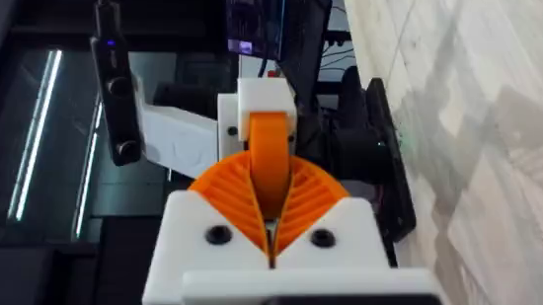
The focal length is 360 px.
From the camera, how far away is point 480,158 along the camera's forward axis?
27.3 centimetres

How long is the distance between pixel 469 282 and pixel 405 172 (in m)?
0.14

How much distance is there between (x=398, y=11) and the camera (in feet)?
1.37

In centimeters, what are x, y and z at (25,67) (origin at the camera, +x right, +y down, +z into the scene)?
(-202.6, -69.9, 288.8)

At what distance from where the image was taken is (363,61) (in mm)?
540

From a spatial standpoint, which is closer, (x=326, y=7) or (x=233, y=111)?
(x=233, y=111)

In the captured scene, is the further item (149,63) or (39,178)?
(149,63)

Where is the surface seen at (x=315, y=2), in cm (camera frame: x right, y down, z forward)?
(11.2, -38.3, 90.8)

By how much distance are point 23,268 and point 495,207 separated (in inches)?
92.93

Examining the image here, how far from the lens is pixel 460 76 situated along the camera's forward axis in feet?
0.97

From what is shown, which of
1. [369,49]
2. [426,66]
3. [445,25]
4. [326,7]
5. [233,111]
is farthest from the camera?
[326,7]

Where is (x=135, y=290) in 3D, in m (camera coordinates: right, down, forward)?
(-0.634, 0.644, 1.699)

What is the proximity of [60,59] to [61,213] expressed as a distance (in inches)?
53.73

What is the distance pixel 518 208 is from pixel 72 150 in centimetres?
310.0

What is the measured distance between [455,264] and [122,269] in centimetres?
172.4

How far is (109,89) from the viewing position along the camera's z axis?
1.036 feet

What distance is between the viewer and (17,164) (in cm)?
260.9

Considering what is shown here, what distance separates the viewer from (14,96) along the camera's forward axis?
2.78 metres

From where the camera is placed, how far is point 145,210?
286.1 cm

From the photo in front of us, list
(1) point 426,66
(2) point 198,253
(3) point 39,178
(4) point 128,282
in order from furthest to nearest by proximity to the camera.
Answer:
(3) point 39,178
(4) point 128,282
(1) point 426,66
(2) point 198,253

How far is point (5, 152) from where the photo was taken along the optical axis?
2.62 m

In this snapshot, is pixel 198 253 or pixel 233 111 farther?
pixel 233 111

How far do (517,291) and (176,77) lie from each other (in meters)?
3.29
